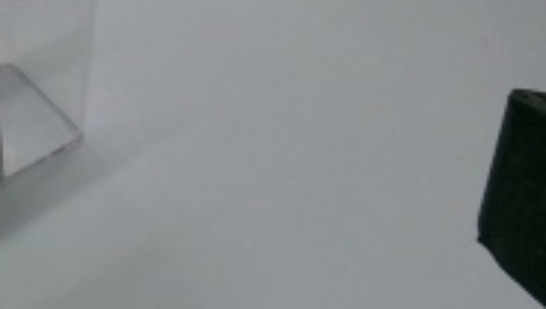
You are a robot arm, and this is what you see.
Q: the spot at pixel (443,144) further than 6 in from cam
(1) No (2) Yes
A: (2) Yes
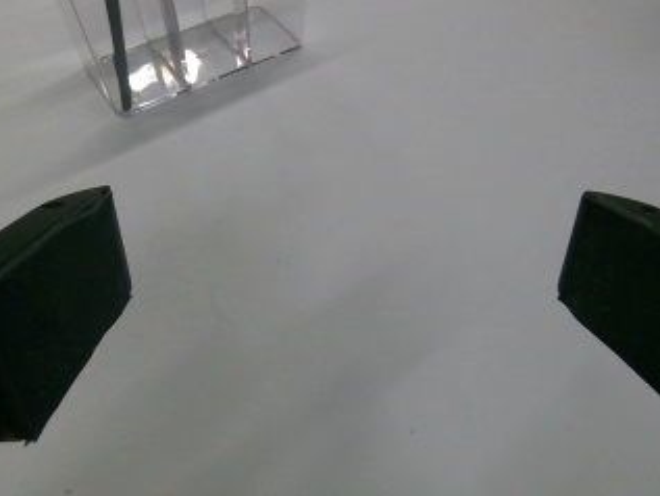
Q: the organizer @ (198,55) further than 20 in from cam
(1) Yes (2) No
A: (2) No
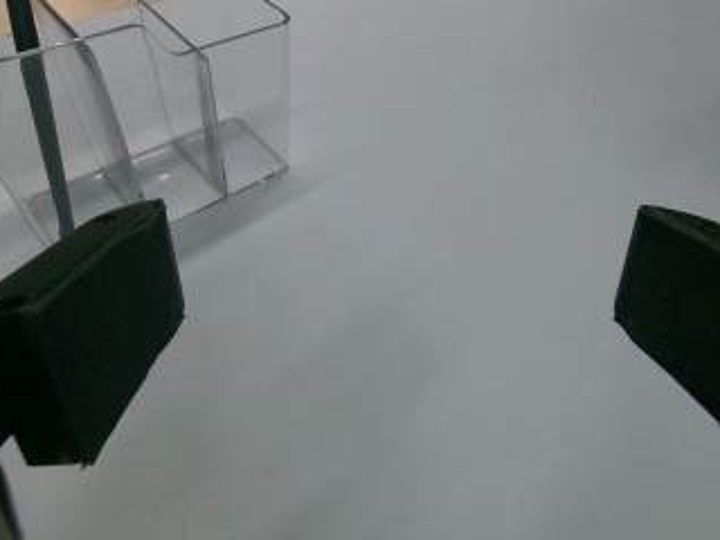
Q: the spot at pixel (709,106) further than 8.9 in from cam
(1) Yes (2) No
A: (1) Yes
